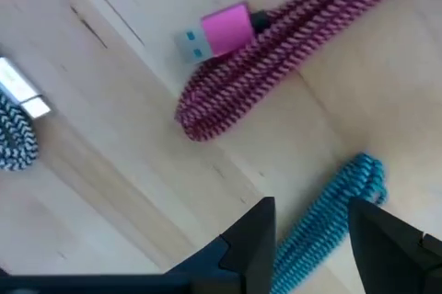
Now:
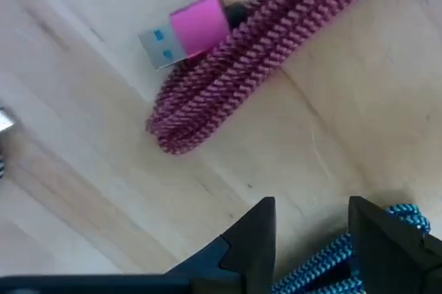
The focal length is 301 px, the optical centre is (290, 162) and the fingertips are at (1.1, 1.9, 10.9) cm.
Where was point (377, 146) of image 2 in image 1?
[376, 140]
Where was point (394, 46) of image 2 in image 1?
[396, 53]
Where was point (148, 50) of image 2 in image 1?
[180, 47]
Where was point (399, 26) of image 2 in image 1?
[401, 35]
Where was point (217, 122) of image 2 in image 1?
[240, 114]
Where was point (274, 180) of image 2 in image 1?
[284, 169]
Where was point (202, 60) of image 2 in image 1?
[227, 59]
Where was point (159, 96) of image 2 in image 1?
[186, 90]
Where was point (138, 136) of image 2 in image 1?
[164, 125]
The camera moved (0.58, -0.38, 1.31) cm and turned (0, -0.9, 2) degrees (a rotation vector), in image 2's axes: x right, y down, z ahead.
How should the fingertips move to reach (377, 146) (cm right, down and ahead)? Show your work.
Same point in image 1: (376, 140)
Lens distortion: small
Corrected for the turn = (376, 140) rotated by (0, 0.9, -2) degrees = (380, 137)
Disparity in y = 137 − 146 = -9 px, too small to triangulate
Depth ≈ 10.8 cm
Right of the camera = (x − centre x) × depth ÷ focal length = (377 − 290) × 10.8 ÷ 301 = 3.1 cm
Down from the camera = (y − centre y) × depth ÷ focal length = (146 − 162) × 10.8 ÷ 301 = -0.6 cm
Offset = (right, down, depth) − fingertips = (3.1, -0.6, 10.8) − (1.1, 1.9, 10.9) = (2.0, -2.5, -0.1) cm
Would closing now pinch that exact spot? no
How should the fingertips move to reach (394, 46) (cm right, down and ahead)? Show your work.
Same point in image 1: (396, 53)
Lens distortion: small
Corrected for the turn = (396, 53) rotated by (0, 0.9, -2) degrees = (397, 49)
Disparity in x = 397 − 394 = 3 px, too small to triangulate
Depth ≈ 9.5 cm
Right of the camera = (x − centre x) × depth ÷ focal length = (394 − 290) × 9.5 ÷ 301 = 3.3 cm
Down from the camera = (y − centre y) × depth ÷ focal length = (46 − 162) × 9.5 ÷ 301 = -3.7 cm
Offset = (right, down, depth) − fingertips = (3.3, -3.7, 9.5) − (1.1, 1.9, 10.9) = (2.2, -5.6, -1.4) cm
Would closing now pinch that exact spot? no
